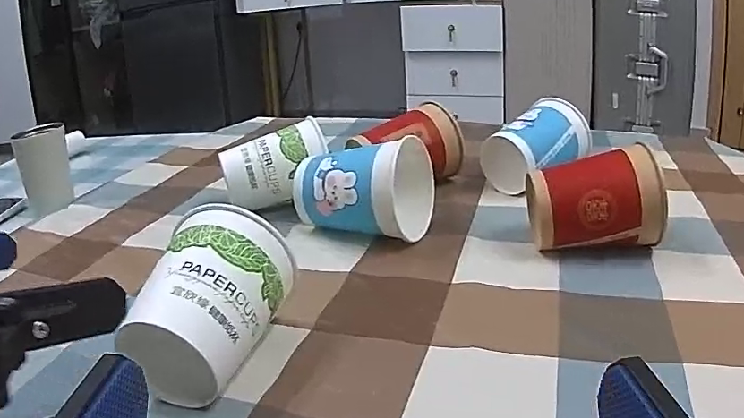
longest dimension the blue bunny cup seen at (364, 188)
[inches]
4.1 inches.
Which one's further back, the phone seen at (1, 209) or the blue bunny cup seen at (364, 188)?
The phone.
Ignore everything else; how wide is the blue bunny cup seen at (364, 188)? [inches]
2.4 inches.
